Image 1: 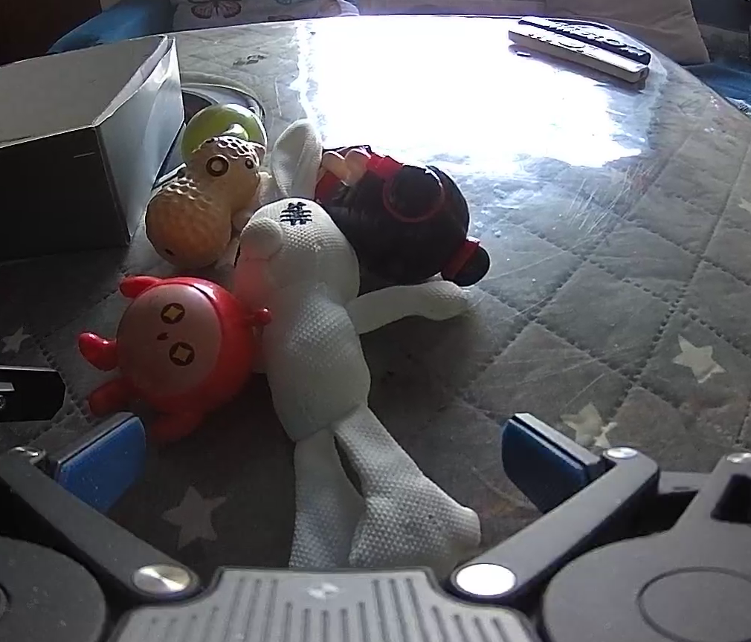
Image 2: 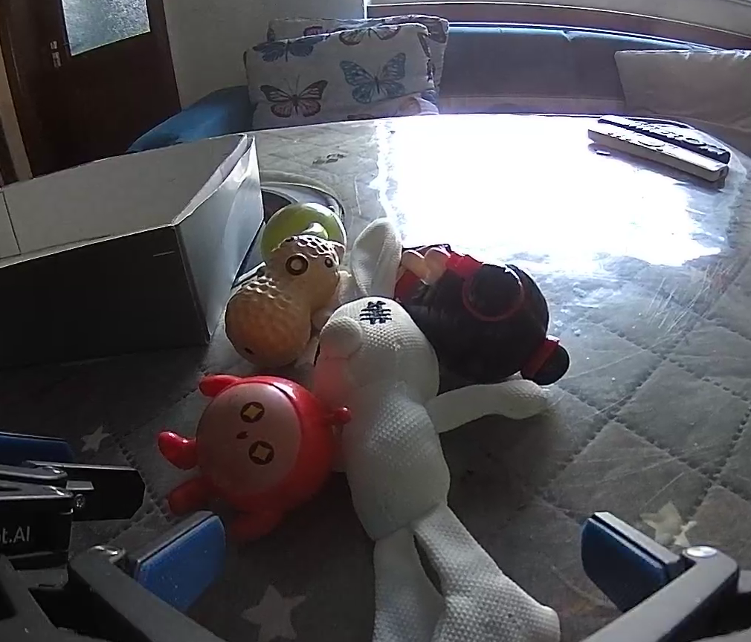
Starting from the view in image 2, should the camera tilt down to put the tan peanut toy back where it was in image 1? yes
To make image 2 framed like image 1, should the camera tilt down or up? down
